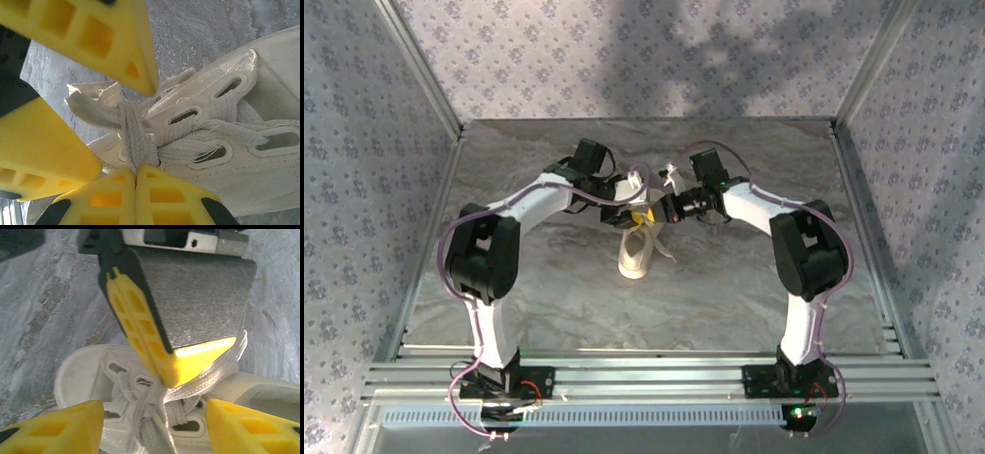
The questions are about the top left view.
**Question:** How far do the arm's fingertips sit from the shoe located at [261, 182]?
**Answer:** 2 inches

